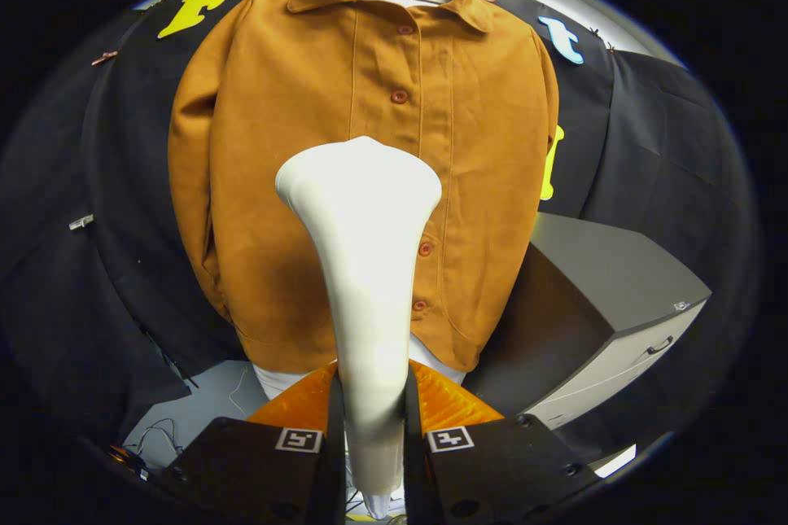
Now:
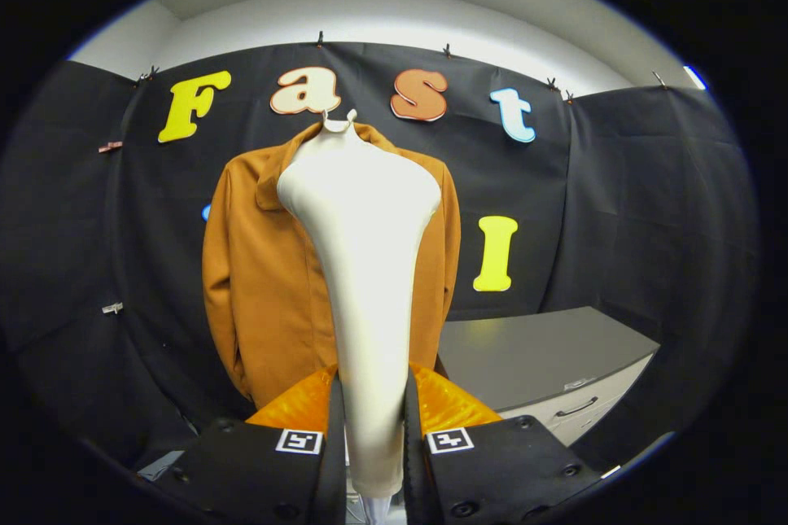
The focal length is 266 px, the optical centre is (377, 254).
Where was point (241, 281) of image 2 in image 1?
[234, 100]
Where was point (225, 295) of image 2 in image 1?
[203, 129]
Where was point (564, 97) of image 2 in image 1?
[606, 46]
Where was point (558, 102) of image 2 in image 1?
[601, 47]
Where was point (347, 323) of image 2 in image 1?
moved
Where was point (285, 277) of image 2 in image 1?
[311, 89]
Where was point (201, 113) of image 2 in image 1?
[212, 6]
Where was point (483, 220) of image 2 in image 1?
hidden
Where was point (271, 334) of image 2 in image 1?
[270, 189]
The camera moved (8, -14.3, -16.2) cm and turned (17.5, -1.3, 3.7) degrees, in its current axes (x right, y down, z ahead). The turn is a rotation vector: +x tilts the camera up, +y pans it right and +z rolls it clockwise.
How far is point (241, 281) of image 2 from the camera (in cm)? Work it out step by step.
Match in image 1: (234, 100)
Lens distortion: too large to triangulate
Estimated depth ≈ 38.7 cm
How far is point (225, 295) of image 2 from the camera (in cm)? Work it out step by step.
Match in image 1: (203, 129)
Lens distortion: too large to triangulate
Estimated depth ≈ 38.9 cm
